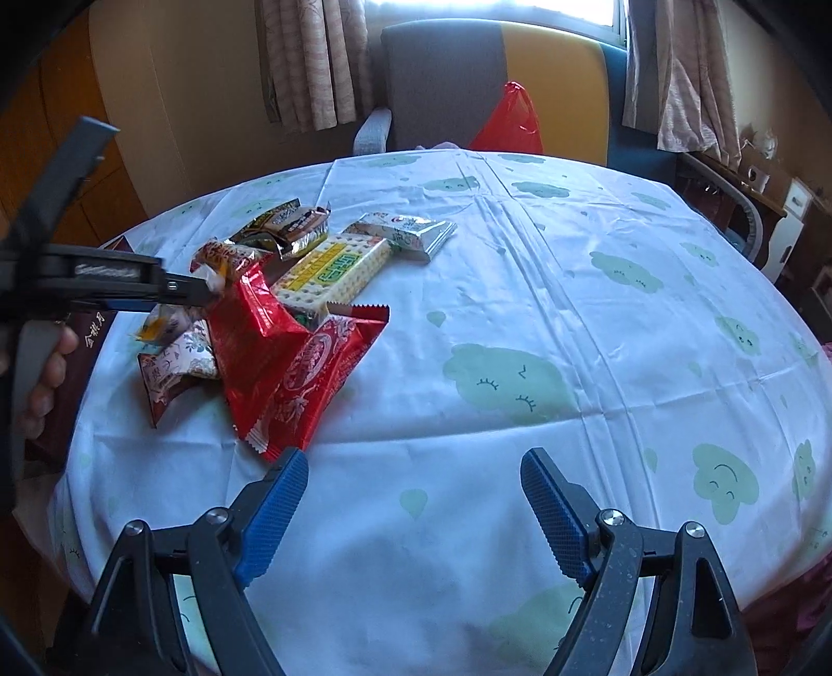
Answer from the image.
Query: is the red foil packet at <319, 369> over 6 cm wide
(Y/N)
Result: N.
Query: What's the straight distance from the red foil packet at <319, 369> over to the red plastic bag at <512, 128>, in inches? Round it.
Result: Approximately 26 in.
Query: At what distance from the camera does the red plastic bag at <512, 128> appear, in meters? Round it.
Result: Approximately 0.51 m.
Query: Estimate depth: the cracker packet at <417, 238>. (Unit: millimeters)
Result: Approximately 224 mm.
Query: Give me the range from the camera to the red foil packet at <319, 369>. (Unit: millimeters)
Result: Approximately 144 mm.
